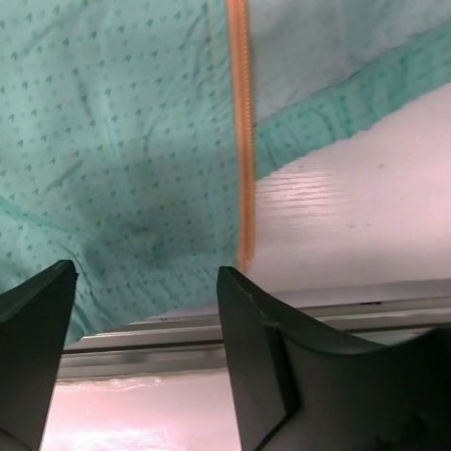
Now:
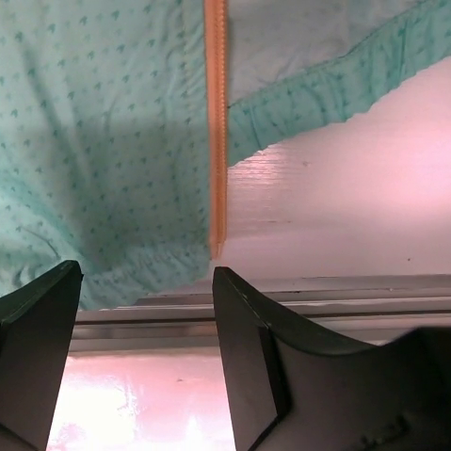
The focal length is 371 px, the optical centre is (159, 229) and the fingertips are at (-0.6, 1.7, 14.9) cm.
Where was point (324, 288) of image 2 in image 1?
[411, 297]
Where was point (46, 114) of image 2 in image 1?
[93, 134]
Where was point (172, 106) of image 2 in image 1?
[203, 130]
